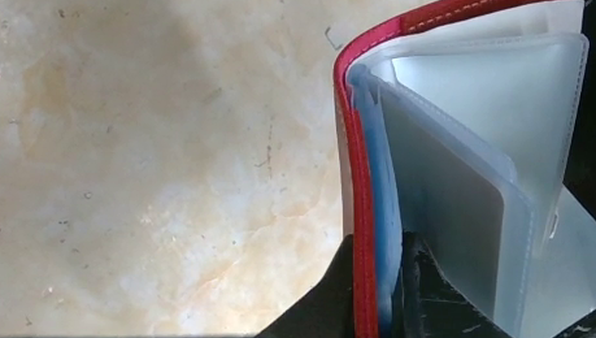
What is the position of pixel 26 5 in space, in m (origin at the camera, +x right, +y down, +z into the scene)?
(-0.101, -0.062, 0.230)

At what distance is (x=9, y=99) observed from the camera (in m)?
0.227

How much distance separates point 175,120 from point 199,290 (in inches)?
3.23

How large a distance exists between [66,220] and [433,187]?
16.9cm

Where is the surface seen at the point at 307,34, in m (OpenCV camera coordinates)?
(0.006, -0.076, 0.323)

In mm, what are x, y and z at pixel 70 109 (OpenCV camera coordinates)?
(-89, -24, 241)

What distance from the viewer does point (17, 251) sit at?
0.753 feet

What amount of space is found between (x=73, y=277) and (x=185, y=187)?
0.061 meters

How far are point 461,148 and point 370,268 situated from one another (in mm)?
35

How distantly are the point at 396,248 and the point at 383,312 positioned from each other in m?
0.014

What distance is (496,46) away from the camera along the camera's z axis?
0.144 m

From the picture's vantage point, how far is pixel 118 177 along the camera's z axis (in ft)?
0.834

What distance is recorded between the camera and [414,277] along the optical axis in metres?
0.100

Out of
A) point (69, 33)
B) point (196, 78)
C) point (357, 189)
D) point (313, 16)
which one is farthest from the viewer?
point (313, 16)

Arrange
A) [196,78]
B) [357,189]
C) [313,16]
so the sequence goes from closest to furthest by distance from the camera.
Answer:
[357,189] < [196,78] < [313,16]

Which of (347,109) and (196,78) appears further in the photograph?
(196,78)

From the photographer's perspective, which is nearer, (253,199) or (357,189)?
(357,189)

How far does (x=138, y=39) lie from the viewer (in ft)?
0.848

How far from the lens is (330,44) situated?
1.097ft

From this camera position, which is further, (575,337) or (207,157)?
(207,157)

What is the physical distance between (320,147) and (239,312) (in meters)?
0.102

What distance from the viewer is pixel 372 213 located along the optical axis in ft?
0.346

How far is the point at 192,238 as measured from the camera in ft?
0.912
